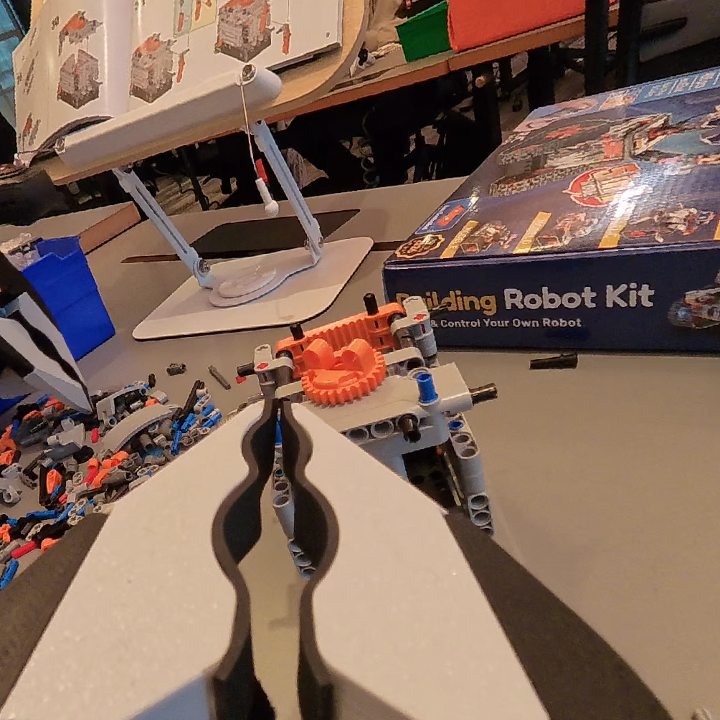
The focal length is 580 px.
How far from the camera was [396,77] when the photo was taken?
1.896 meters

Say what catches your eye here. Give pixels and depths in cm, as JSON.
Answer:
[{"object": "orange gear", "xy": [349, 360], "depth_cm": 19.5}, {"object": "stand", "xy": [249, 280], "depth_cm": 58.8}, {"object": "kit box", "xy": [670, 233], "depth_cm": 32.1}]

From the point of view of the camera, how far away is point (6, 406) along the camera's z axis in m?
0.512

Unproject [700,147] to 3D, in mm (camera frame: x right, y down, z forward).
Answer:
(193, -116, 404)

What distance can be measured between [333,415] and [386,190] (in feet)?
1.985

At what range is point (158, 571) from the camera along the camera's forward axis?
0.247 ft

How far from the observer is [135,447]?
385 millimetres

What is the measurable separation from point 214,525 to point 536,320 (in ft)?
0.979

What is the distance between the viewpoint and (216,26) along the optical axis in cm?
47.2

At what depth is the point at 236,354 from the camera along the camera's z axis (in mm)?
479

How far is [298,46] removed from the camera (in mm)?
441

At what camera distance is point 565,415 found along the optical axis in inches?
12.25

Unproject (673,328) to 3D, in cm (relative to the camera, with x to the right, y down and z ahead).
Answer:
(15.2, -0.9, 32.6)
